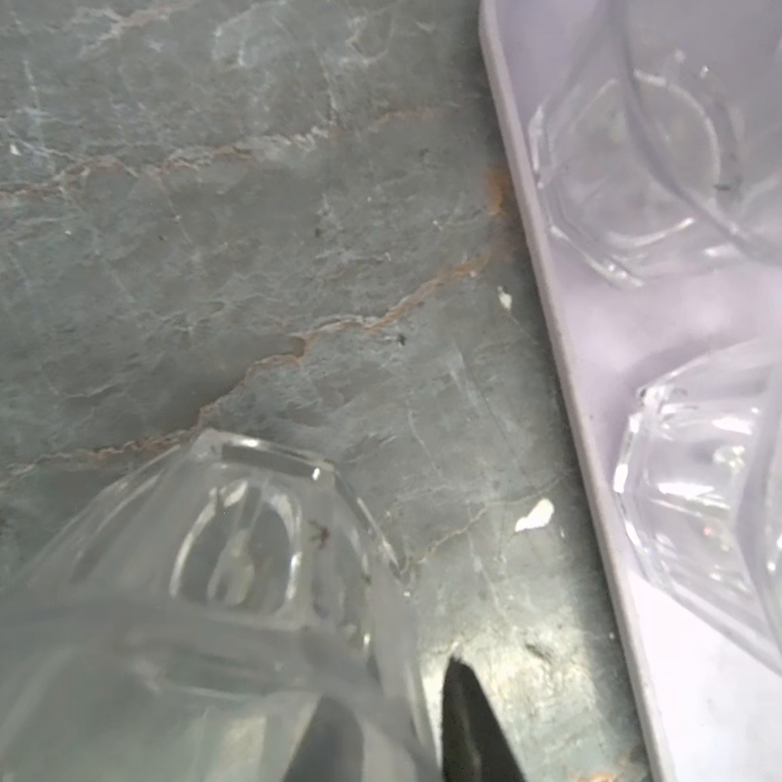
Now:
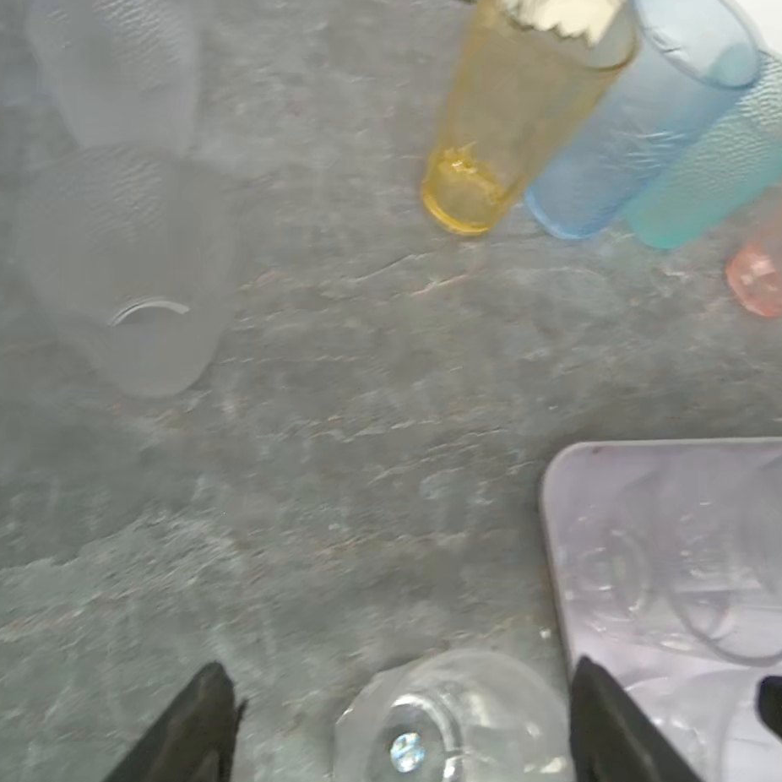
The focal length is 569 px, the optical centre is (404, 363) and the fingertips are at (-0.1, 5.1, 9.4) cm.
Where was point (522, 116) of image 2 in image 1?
out of view
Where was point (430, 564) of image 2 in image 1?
[249, 200]
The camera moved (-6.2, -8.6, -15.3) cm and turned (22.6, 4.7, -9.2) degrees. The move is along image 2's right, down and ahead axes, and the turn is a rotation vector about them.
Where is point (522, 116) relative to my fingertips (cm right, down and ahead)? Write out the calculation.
In image 1: out of view, so can't triangulate
Depth by eye: about 29.3 cm
Right of the camera: about 6.1 cm
Down from the camera: about -11.9 cm
From the fingertips = (right, down, depth) - fingertips = (6.1, -11.9, 29.3) - (-0.1, 5.1, 9.4) = (6.2, -17.0, 19.9) cm
Between the fingers? no
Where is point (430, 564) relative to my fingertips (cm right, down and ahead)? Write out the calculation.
In image 1: (249, 200)
Lens distortion: small
With the camera's turn undone = (249, 200) rotated by (-22.6, -4.7, 9.2) degrees = (215, 401)
Disparity in x = 215 - 430 = -215 px
Pixels from centre = 215 - 404 = -189 px
Depth = (focal length * move right - pixels from centre * move ahead) / disparity = (569 * (-6.2) - (-189) * (-15.3)) / (-215) = (-3527.8 - 2891.7) / (-215) = -6419.5 / (-215) = 29.9 cm
Right of the camera: about 1.3 cm
Down from the camera: about 9.9 cm
From the fingertips = (right, down, depth) - fingertips = (1.3, 9.9, 29.9) - (-0.1, 5.1, 9.4) = (1.4, 4.8, 20.5) cm
Between the fingers? no
